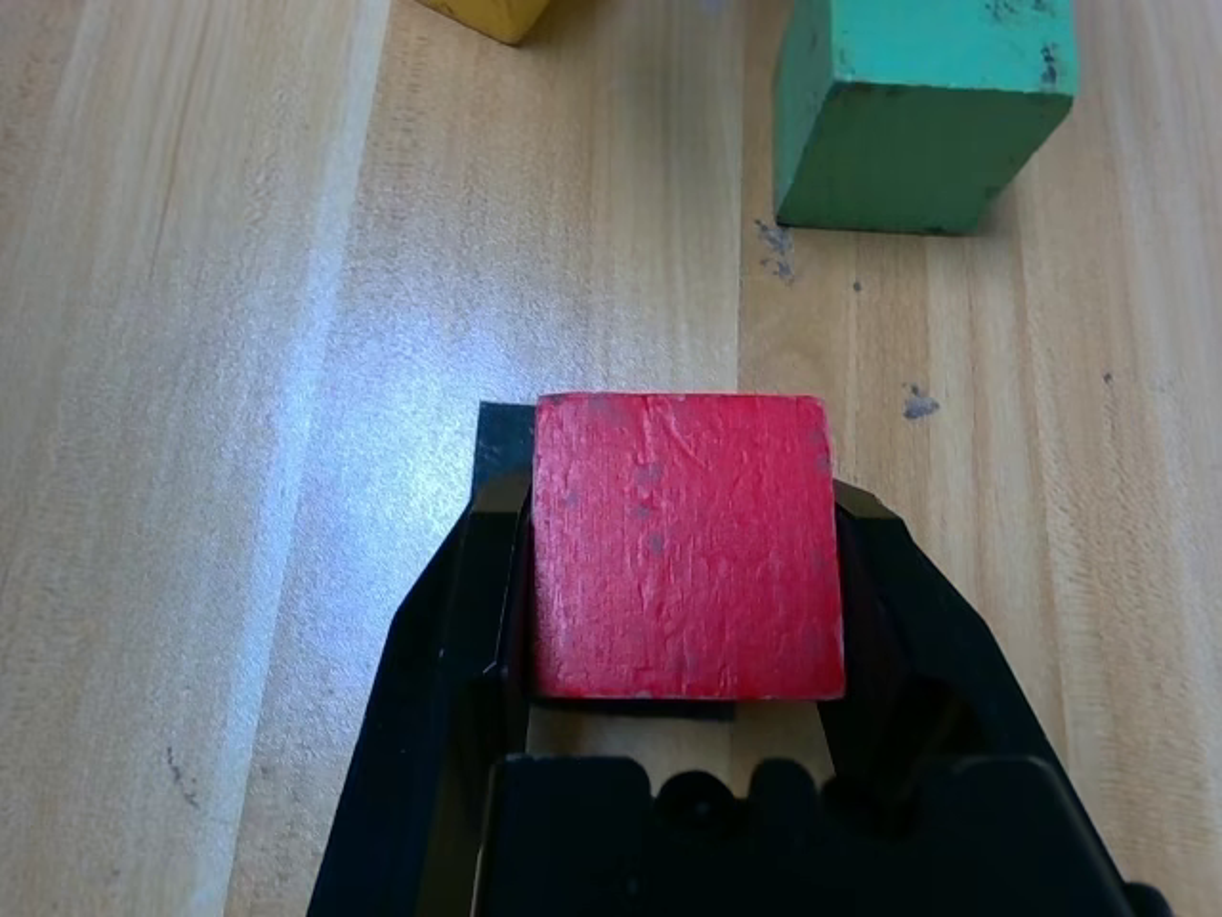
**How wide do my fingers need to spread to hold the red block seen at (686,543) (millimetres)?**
41 mm

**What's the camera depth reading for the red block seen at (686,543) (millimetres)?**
101 mm

